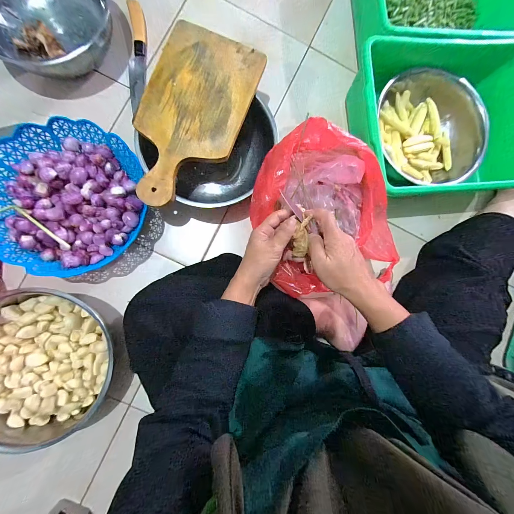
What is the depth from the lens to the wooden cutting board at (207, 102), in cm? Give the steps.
Edges: (223, 36), (152, 207)
Real span across the view: about 33.6 cm
Span in pixels = sqrt((223 - 152)^2 + (207 - 36)^2) = 185 px
Focal length: about 230 px
Depth = focal length * real span / span in pixels = 230 * 33.6 / 185 = 41.8 cm
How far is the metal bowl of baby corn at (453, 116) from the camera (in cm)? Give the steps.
Edges: (433, 68), (433, 184)
Real span across the view: about 26.5 cm
Span in pixels = 184 - 68 = 116 px
Depth = focal length * real span / span in pixels = 230 * 26.5 / 116 = 52.5 cm
